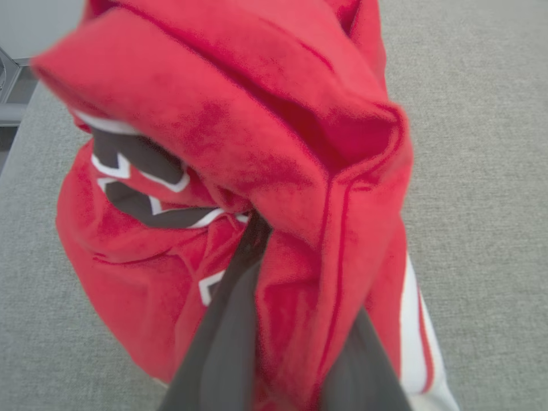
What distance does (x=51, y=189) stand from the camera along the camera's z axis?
175 millimetres

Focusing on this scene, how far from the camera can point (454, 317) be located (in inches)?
5.57

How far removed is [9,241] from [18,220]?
0.53 inches

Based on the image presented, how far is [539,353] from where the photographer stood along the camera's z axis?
0.136 metres

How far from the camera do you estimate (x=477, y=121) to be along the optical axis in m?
0.183

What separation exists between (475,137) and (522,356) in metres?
0.128

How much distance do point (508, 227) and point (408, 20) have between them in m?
0.183

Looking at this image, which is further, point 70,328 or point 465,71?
point 465,71

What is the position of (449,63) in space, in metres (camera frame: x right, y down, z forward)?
(0.133, -0.108, 0.203)

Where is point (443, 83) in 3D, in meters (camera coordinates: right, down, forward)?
(0.123, -0.089, 0.195)

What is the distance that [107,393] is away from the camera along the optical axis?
134 millimetres

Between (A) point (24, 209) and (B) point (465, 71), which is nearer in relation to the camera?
(A) point (24, 209)

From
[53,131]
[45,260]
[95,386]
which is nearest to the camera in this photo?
[95,386]

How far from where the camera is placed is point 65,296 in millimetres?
151

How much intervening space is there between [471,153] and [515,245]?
60mm

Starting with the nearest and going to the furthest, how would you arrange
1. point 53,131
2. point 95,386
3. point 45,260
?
point 95,386 → point 45,260 → point 53,131

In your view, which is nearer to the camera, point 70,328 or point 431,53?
point 70,328

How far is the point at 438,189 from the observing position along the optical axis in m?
0.165

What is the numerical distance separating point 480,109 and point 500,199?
68 mm

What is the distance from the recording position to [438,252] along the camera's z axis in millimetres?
152

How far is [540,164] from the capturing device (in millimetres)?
171

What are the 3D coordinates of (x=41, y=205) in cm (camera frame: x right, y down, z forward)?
(-14.6, 0.0, 17.2)

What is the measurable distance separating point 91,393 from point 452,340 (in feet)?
0.592
